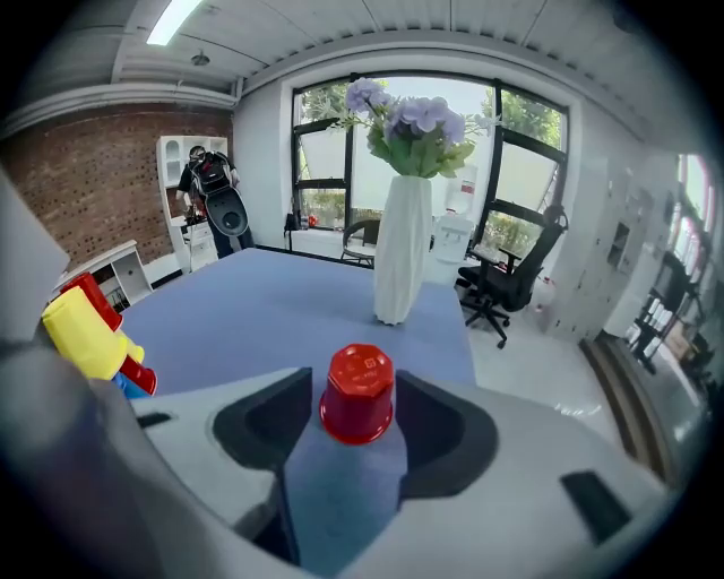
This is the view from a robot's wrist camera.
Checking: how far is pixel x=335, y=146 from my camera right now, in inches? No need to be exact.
75 inches
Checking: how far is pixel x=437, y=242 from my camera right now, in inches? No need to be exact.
58 inches
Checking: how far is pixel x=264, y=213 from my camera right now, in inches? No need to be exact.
95 inches
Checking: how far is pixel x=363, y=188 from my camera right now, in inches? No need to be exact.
80 inches
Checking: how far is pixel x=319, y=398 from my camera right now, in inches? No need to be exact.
6 inches
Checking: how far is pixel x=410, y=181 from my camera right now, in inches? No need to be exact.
7 inches
